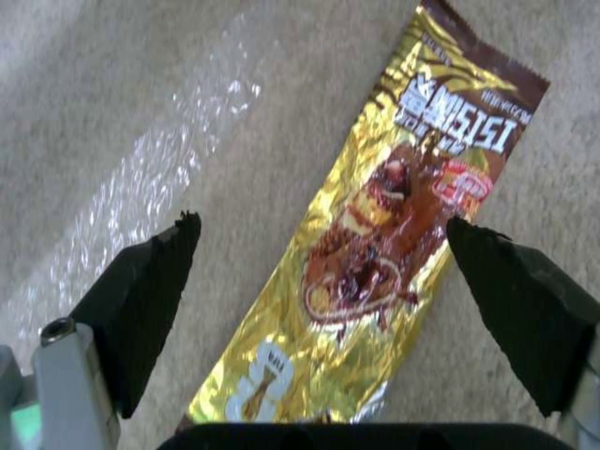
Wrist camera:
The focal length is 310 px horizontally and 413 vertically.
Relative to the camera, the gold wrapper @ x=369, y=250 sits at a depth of 15.2 cm.
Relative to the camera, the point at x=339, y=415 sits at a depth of 14.1 cm.
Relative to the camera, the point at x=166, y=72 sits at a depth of 20.7 cm.
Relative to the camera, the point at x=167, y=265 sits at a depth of 9.7 cm.
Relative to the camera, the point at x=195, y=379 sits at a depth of 16.2 cm.
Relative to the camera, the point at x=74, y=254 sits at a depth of 18.8 cm.
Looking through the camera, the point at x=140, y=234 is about 18.4 cm away.
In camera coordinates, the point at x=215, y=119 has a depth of 19.3 cm.
